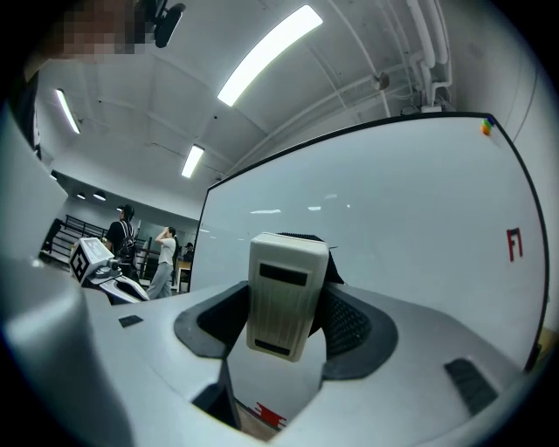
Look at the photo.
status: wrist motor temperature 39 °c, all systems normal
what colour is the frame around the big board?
black
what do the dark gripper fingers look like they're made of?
they look like they're made of black plastic or rubber.
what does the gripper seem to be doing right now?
it seems to be holding a pale block-shaped thing, maybe an eraser, in front of a whiteboard.
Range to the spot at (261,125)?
Around 2267 millimetres.
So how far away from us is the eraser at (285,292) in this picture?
Around 83 millimetres.
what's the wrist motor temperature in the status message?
the wrist motor is at 39 °c.
